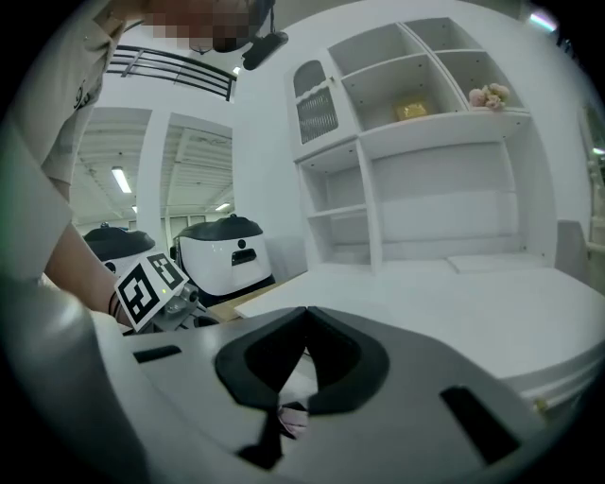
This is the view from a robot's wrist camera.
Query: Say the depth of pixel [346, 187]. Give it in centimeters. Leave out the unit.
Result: 70.9
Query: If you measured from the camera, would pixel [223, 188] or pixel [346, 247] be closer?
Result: pixel [346, 247]
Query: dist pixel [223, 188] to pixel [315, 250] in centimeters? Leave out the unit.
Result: 415.3
